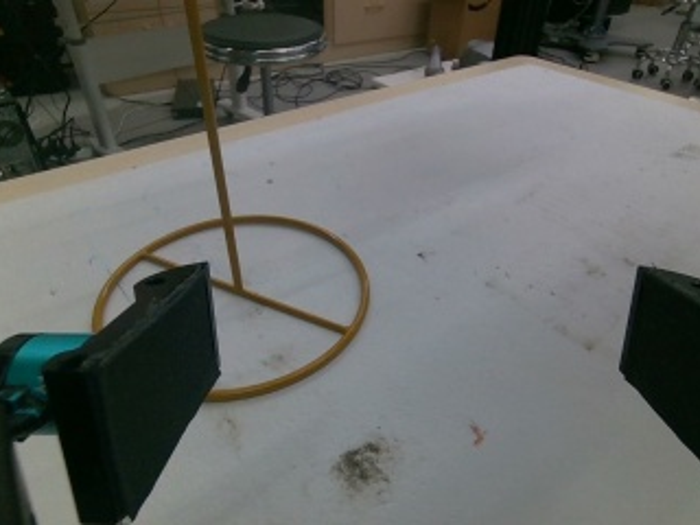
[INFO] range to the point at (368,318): 28.1 centimeters
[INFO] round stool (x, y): (265,38)
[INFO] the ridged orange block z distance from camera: ridged orange block not found
